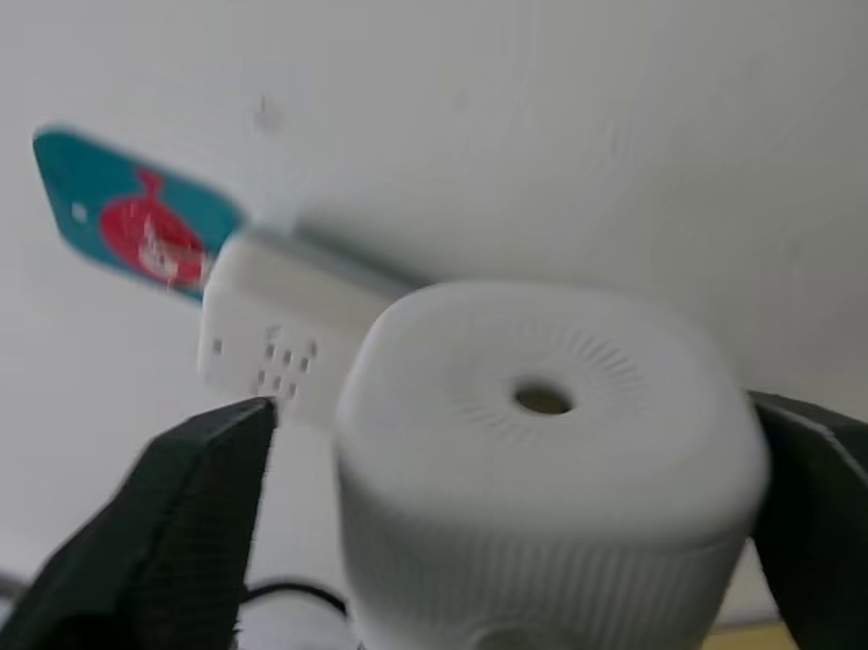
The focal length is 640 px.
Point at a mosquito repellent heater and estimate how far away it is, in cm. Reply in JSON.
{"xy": [551, 446], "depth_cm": 8.2}
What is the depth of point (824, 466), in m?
0.075
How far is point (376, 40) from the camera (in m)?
0.161
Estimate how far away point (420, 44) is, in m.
0.159
